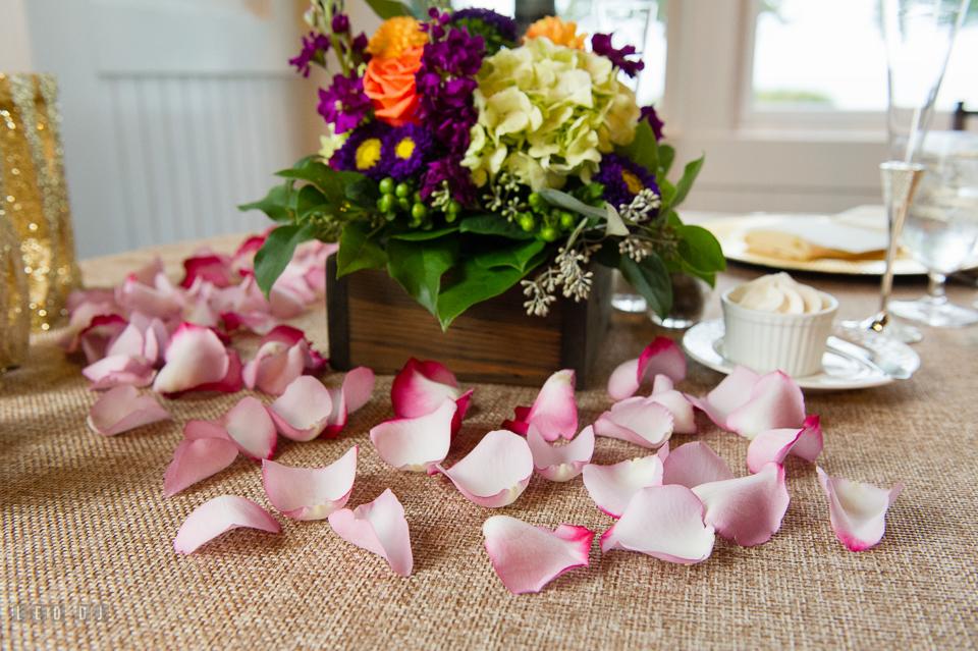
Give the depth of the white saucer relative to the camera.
Around 0.612 m.
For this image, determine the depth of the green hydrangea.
That's 0.562 m.
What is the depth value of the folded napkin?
Roughly 0.872 m.
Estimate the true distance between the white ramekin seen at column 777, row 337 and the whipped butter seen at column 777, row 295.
~0.030 m
